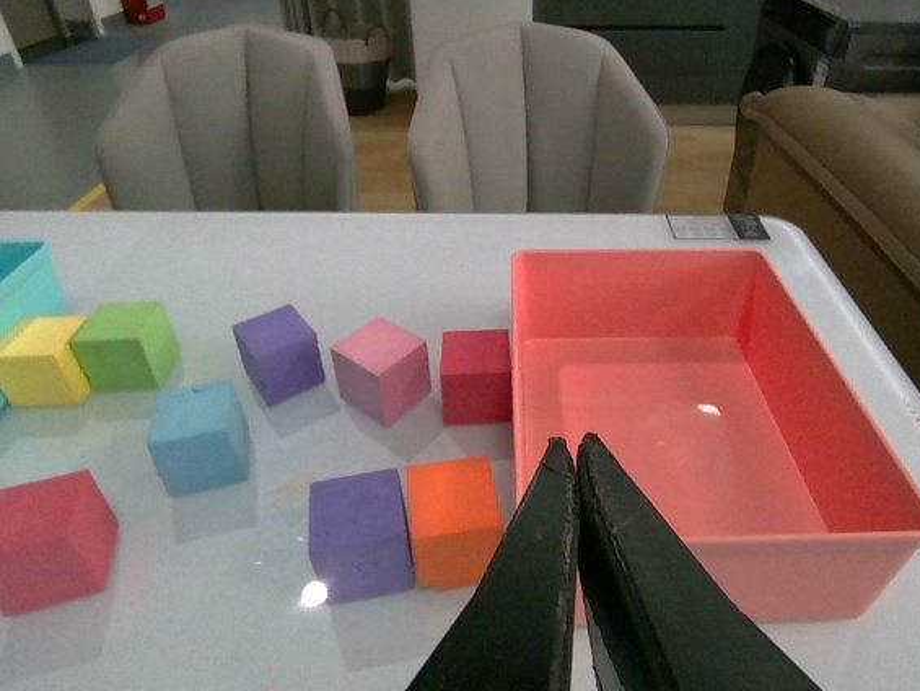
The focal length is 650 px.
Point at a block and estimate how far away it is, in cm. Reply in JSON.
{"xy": [59, 527], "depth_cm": 40.8}
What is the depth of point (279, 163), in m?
1.183
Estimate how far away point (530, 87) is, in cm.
116.1
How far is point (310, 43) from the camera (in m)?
1.119
